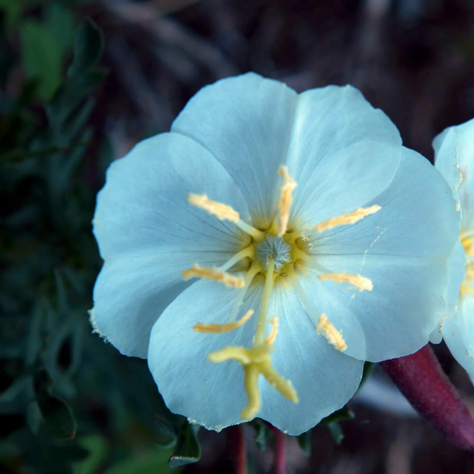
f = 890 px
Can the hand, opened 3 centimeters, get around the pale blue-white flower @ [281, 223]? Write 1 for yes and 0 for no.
0
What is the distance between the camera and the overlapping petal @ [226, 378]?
13.3 centimeters from the camera.
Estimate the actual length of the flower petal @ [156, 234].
Probably 3.3 centimeters.
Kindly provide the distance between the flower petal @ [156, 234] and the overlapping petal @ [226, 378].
Approximately 2.4 centimeters.
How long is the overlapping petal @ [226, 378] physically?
I'd say 3.2 centimeters.
